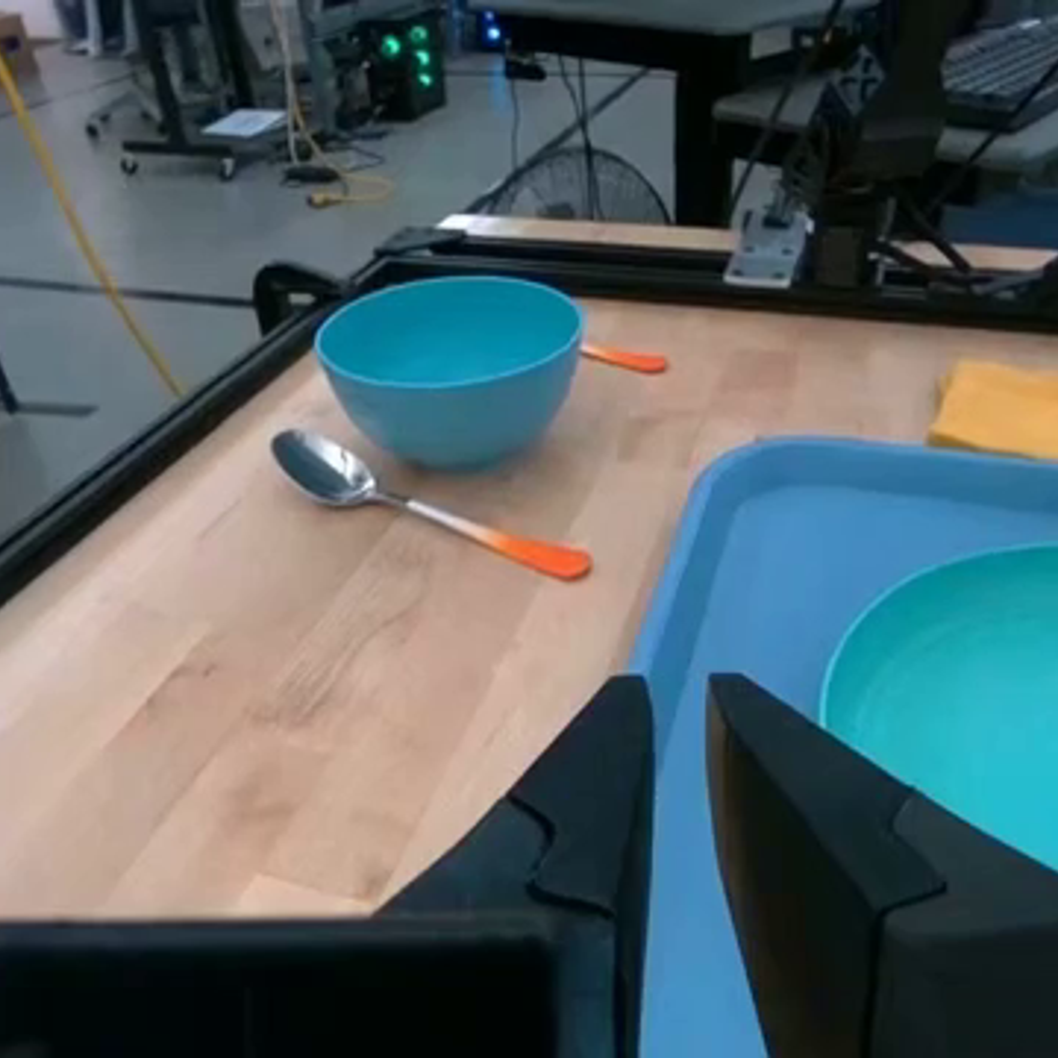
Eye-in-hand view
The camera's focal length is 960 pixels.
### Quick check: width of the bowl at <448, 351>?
5.1 in

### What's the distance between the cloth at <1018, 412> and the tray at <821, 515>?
6.5 in

